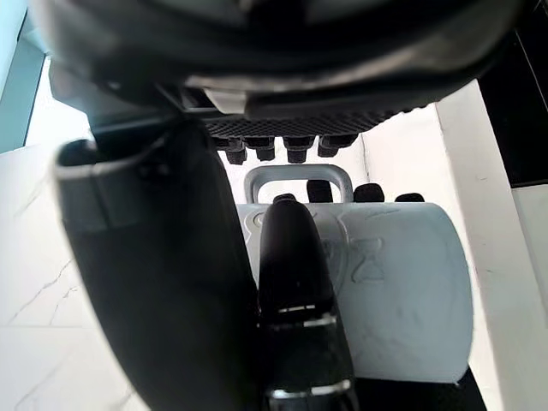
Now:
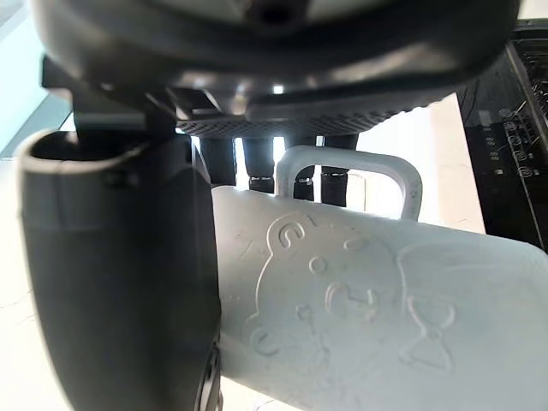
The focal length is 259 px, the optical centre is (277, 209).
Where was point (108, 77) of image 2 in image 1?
on the gripper
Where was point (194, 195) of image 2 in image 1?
on the gripper
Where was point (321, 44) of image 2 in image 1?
on the gripper
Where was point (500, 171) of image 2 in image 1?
out of view
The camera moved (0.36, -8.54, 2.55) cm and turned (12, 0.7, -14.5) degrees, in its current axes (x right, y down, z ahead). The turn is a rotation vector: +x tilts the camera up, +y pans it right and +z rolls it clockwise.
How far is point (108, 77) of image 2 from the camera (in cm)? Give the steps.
In image 1: it moves with the camera, so can't triangulate
Depth by eye ≈ 4.8 cm
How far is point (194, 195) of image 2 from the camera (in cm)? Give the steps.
In image 1: it moves with the camera, so can't triangulate
Depth by eye ≈ 6.1 cm
